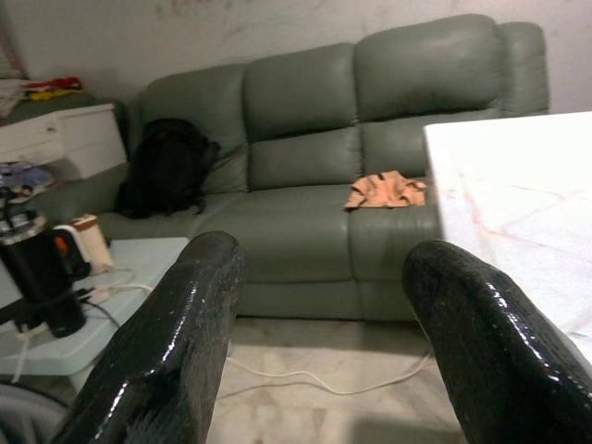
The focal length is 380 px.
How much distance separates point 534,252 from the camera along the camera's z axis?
0.32 metres

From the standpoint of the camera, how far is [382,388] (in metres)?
1.03

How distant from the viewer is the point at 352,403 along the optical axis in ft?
3.29

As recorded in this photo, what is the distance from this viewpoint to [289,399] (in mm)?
1043

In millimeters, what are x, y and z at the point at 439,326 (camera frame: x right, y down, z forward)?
(32, 24, 84)

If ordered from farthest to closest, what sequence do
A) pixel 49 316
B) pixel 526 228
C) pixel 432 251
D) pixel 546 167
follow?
pixel 49 316 → pixel 546 167 → pixel 526 228 → pixel 432 251

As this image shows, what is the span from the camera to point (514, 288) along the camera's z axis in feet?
0.23

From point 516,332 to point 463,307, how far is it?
0.042 ft

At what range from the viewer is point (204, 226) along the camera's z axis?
1.25 meters

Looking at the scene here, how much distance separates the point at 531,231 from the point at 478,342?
34.1cm

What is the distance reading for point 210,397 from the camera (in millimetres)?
73

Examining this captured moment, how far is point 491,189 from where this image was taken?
0.45 meters

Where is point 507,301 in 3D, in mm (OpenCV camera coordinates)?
(38, 15, 66)

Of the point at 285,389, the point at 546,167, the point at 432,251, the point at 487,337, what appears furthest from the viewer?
the point at 285,389

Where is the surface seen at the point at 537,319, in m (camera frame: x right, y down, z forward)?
(0.041, 0.017, 0.063)

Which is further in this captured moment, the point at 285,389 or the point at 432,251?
the point at 285,389

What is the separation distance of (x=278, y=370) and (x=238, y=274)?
1.14 meters

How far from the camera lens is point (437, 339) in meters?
0.09

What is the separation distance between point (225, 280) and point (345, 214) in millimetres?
1040

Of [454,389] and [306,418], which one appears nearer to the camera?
[454,389]

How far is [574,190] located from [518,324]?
1.473 feet

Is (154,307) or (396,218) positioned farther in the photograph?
(396,218)

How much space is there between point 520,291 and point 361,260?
1003 mm
